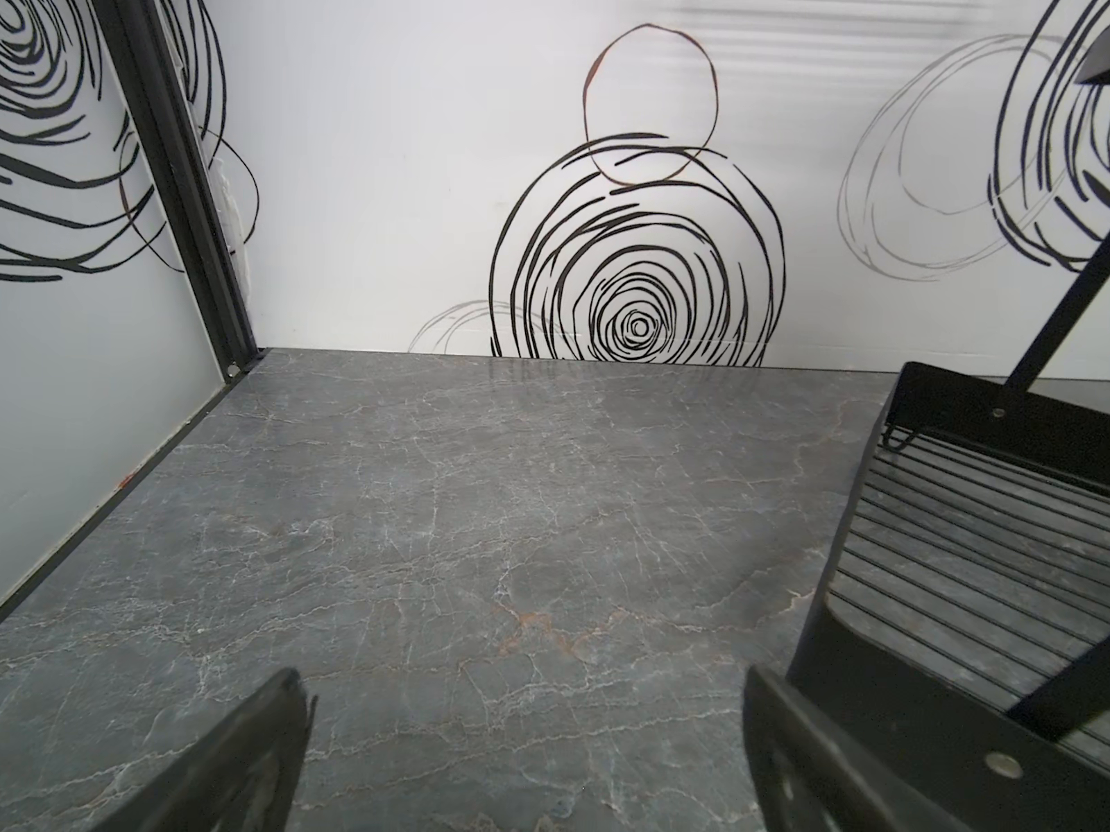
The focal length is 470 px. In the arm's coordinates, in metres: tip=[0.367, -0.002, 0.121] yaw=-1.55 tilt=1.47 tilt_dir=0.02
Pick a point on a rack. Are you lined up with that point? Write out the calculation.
Rack: pixel (990, 505)
Spot straight below the gripper: below the picture
Gap right in the picture ≈ 0.314 m
Gap up in the picture ≈ 0.181 m
Picture right, in the arm's axes = (cos(yaw), sin(yaw)) = (cos(-1.55), sin(-1.55)) = (0.021, -1.000)
Picture up, in the arm's axes = (-sin(yaw), cos(yaw)) = (1.000, 0.021)
Move = gap right · picture right + gap up · picture up = 0.314 · (0.021, -1.000) + 0.181 · (1.000, 0.021) = (0.188, -0.310) m
Goal = tip + move = (0.367, -0.002) + (0.188, -0.310) = (0.555, -0.312) m
Distance to move = √(0.188² + (-0.310)²) = 0.363 m
Lined up (within 0.02 m)? 0.363 ≥ 0.02, so no
